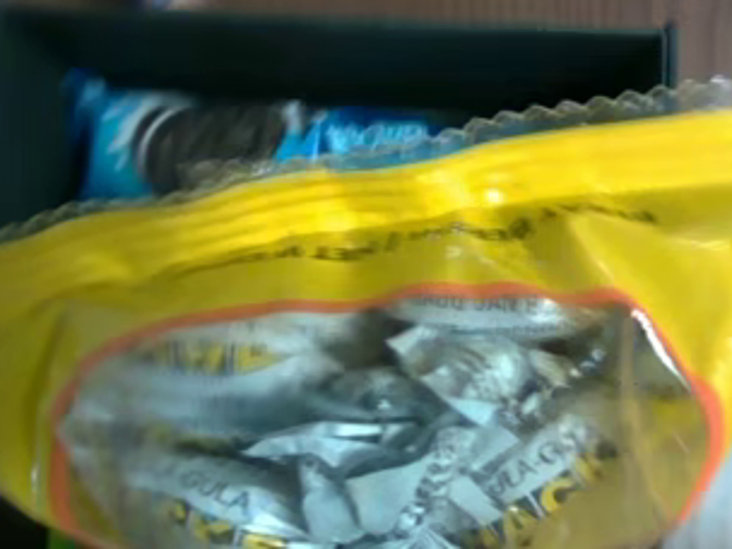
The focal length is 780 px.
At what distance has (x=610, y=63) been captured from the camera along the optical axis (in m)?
0.218

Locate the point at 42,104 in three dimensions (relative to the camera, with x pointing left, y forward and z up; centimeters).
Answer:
(9.9, 24.4, 5.2)

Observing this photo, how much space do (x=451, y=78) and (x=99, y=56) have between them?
0.340 ft

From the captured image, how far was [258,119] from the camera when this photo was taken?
0.250m

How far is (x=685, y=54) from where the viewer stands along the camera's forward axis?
0.281m

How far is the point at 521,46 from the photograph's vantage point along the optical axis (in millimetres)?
210

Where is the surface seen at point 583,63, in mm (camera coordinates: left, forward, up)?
(-61, 219, 58)

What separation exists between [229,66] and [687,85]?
160 mm

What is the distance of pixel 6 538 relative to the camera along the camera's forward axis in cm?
22.6

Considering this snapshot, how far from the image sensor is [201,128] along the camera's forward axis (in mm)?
247

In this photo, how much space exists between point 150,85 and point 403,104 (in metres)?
0.081

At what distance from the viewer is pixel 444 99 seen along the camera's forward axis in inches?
9.89

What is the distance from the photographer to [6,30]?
0.713ft

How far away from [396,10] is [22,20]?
12.7 centimetres

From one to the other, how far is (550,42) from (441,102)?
0.053 m

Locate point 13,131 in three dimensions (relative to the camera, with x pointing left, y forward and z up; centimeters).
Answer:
(10.1, 22.8, 4.1)

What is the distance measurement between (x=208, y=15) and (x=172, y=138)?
5.1 centimetres

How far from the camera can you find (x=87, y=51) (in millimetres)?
232
